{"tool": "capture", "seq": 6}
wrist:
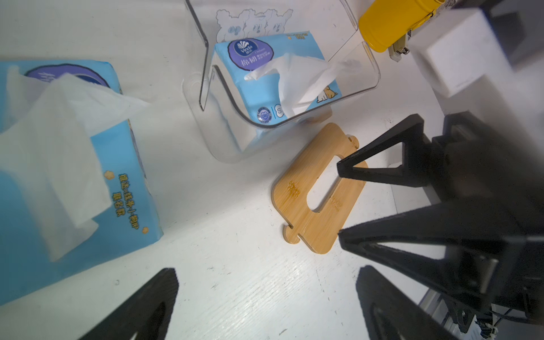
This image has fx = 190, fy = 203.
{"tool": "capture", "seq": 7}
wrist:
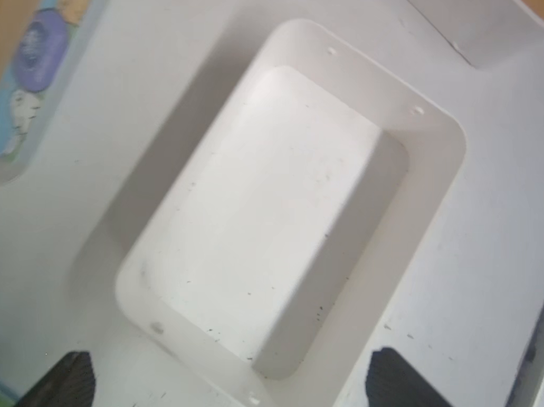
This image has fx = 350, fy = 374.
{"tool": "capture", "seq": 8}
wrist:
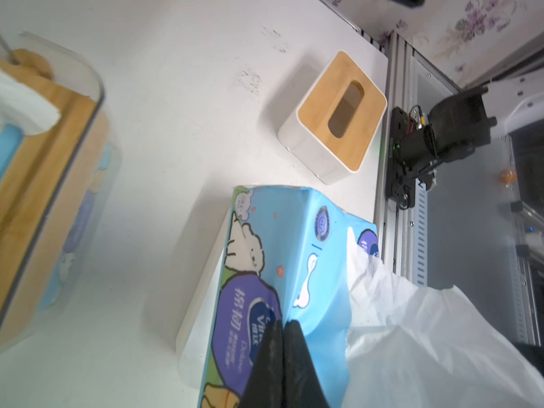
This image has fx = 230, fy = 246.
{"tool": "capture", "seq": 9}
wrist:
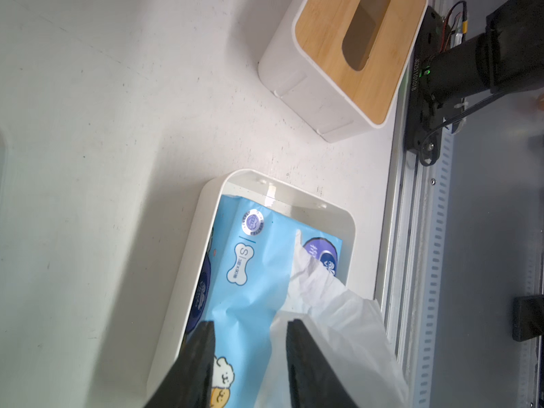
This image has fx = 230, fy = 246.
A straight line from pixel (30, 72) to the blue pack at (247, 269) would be 18.6 centimetres long.
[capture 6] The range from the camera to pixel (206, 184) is 21.0 centimetres.
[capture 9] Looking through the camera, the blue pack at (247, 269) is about 14.0 centimetres away.
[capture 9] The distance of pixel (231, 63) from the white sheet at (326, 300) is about 20.2 centimetres.
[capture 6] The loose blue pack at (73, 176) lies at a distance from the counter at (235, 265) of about 16.5 centimetres.
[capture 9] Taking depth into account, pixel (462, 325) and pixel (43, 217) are 56.9 centimetres apart.
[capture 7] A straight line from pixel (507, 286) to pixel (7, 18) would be 34.3 centimetres long.
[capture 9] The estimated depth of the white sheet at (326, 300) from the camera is 16.0 centimetres.
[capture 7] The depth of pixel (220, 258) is 24.1 centimetres.
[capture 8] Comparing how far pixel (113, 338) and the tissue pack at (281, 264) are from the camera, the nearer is the tissue pack at (281, 264).
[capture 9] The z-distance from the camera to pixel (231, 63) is 20.6 centimetres.
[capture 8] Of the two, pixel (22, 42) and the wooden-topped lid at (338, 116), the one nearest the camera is pixel (22, 42).
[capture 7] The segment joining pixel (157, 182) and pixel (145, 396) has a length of 12.8 centimetres.
